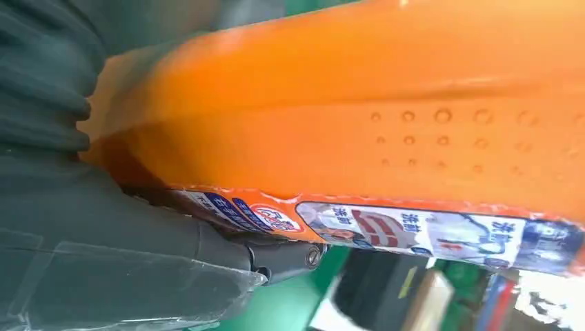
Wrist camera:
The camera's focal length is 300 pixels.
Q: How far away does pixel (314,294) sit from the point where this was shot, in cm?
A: 58.4 centimetres
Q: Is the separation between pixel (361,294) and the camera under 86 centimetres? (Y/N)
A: Y
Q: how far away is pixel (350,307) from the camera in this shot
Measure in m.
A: 0.630 metres
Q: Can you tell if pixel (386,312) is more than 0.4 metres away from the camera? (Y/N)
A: Y
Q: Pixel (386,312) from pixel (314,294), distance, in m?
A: 0.169 metres
